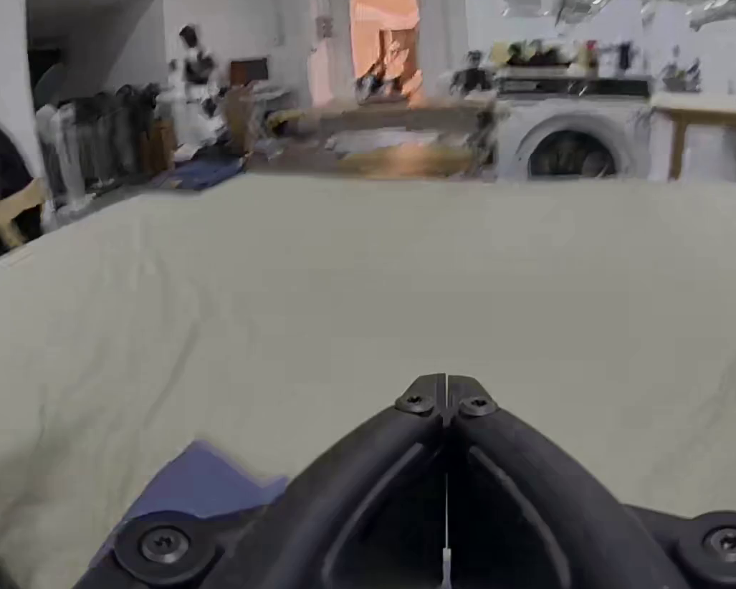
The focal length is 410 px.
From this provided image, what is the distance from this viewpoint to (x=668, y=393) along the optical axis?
0.993ft

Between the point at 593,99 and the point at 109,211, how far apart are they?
1.580 meters

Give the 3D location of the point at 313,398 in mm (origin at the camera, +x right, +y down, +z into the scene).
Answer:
(-54, 101, 388)

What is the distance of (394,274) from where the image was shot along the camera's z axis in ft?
1.944

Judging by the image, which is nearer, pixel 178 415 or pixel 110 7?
pixel 178 415

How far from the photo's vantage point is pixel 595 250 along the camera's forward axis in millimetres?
570

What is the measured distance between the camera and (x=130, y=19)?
4.002 meters

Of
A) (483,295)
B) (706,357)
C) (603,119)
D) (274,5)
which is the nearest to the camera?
(706,357)

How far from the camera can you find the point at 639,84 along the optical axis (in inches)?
40.69

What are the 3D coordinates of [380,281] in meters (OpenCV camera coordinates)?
(0.018, -0.018, 0.580)

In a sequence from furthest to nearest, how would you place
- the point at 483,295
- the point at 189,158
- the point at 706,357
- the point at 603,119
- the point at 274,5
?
the point at 274,5 → the point at 189,158 → the point at 603,119 → the point at 483,295 → the point at 706,357

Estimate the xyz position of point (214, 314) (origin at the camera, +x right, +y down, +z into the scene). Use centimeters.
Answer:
(-20.7, 3.3, 53.8)

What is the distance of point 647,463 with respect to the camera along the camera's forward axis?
254 mm

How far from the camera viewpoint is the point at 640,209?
27.31 inches

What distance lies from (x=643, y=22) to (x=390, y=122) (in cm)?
762.1

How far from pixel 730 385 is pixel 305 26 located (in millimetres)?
6480

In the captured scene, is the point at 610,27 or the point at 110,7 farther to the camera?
the point at 610,27

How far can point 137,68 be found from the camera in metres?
4.314

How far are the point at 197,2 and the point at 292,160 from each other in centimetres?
264.9

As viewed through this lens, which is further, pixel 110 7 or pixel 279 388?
pixel 110 7

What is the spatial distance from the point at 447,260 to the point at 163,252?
53.8cm

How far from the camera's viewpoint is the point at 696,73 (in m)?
4.976

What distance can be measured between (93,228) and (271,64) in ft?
19.335
